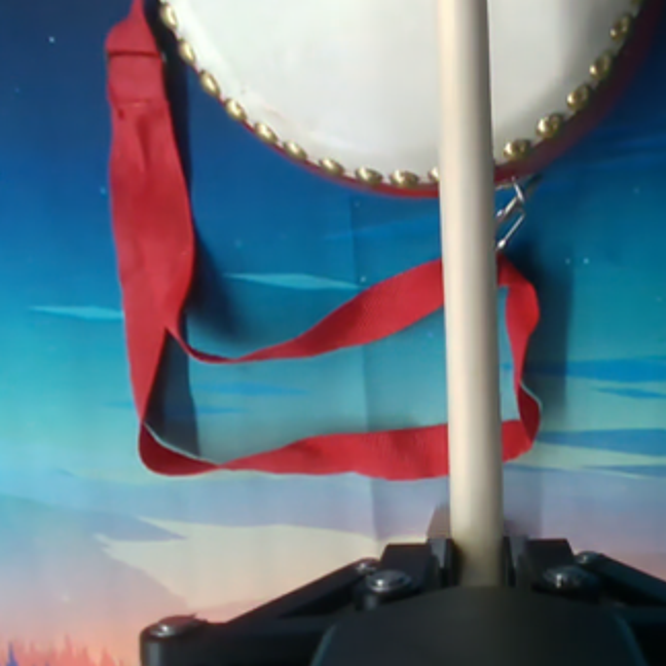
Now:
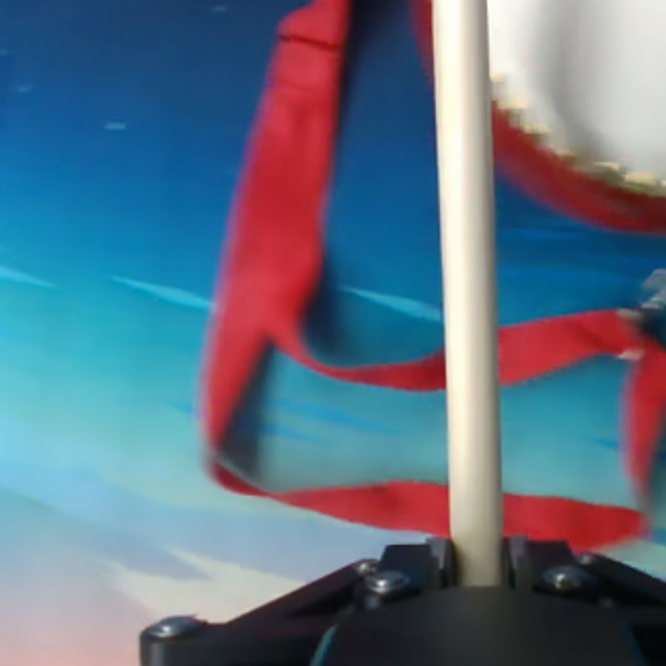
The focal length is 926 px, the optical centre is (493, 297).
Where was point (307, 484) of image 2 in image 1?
[241, 449]
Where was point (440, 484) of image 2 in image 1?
[360, 433]
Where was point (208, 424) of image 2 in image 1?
[141, 416]
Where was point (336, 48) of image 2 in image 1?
[154, 55]
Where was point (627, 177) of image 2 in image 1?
[377, 172]
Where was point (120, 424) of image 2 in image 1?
[76, 428]
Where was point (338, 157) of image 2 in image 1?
[188, 157]
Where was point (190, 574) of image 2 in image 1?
[168, 537]
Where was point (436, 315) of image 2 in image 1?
[314, 283]
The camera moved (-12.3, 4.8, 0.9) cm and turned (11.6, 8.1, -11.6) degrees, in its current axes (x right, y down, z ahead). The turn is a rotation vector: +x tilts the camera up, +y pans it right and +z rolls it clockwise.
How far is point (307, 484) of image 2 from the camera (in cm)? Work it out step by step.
Same point in image 1: (241, 449)
Lens distortion: small
With the camera's turn undone = (241, 449) rotated by (-11.6, -8.1, 11.6) degrees = (28, 589)
Parallax in x = 28 − 307 = -279 px
Pixels from centre = 28 − 493 = -465 px
Depth = (focal length × move right − pixels from centre × move ahead) ÷ parallax = (926 × (-12.3) − (-465) × 0.9) ÷ (-279) = (-11389.8 − (-418.5)) ÷ (-279) = -10971.3 ÷ (-279) = 39.3 cm
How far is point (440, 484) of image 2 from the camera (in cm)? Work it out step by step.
Same point in image 1: (360, 433)
Lens distortion: small
With the camera's turn undone = (360, 433) rotated by (-11.6, -8.1, 11.6) degrees = (166, 594)
Parallax in x = 166 − 440 = -274 px
Pixels from centre = 166 − 493 = -327 px
Depth = (focal length × move right − pixels from centre × move ahead) ÷ parallax = (926 × (-12.3) − (-327) × 0.9) ÷ (-274) = (-11389.8 − (-294.3)) ÷ (-274) = -11095.5 ÷ (-274) = 40.5 cm
